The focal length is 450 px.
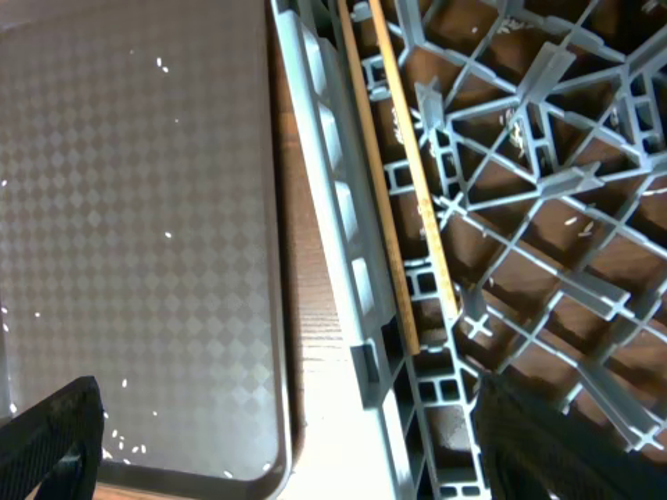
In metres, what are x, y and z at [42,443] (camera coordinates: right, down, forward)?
(-0.049, 0.033, 0.072)

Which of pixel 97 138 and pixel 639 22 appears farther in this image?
pixel 97 138

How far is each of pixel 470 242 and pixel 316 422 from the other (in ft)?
0.54

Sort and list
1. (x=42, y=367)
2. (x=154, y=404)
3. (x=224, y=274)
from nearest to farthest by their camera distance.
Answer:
(x=224, y=274) < (x=154, y=404) < (x=42, y=367)

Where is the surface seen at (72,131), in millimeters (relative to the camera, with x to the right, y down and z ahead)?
(-216, -99, 355)

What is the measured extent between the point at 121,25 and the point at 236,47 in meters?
0.10

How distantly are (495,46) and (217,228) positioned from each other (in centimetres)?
21.6

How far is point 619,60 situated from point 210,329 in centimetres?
30.4

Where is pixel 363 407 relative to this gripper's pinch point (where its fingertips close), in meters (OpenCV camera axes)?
(0.022, 0.038, 0.114)

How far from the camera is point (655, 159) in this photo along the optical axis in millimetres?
247

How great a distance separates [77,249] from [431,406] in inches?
11.94

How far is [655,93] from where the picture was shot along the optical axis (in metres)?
0.25

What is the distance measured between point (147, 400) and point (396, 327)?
0.22 metres

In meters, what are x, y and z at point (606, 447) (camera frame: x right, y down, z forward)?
(0.040, 0.029, 0.070)

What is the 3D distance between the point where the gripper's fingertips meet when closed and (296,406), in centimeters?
24.5

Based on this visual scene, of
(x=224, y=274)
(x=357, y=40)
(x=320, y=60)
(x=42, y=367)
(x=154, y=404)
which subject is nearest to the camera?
(x=320, y=60)

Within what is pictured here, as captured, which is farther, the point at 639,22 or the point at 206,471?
the point at 206,471

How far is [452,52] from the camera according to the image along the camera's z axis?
264 millimetres

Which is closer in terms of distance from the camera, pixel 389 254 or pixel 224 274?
pixel 389 254

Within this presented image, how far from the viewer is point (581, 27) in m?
0.26

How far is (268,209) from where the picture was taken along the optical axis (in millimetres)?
316

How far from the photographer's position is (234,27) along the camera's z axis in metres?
0.31

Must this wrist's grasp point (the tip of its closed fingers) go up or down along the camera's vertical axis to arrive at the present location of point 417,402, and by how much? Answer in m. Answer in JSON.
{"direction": "down", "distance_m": 0.060}

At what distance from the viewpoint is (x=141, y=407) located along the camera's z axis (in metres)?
0.36

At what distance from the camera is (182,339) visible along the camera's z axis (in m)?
0.34

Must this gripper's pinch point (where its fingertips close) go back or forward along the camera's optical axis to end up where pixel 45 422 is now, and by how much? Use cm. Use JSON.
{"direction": "back", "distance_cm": 2.2}

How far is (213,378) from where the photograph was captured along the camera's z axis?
0.34 meters
